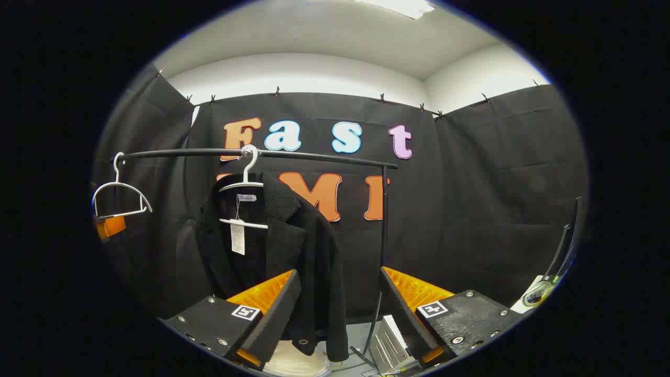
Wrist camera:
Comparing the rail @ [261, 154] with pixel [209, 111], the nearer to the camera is the rail @ [261, 154].
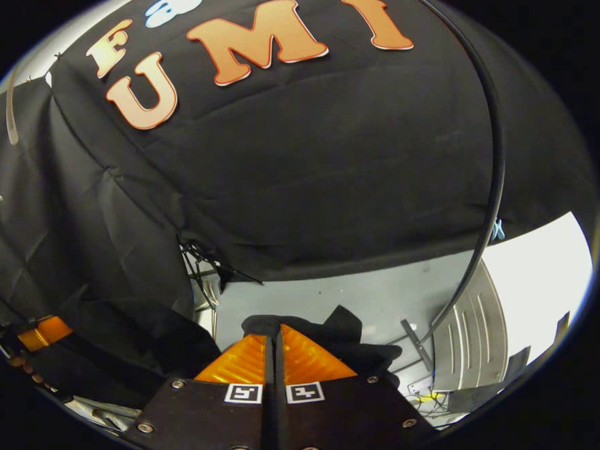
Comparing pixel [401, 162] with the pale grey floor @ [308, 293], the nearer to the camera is pixel [401, 162].
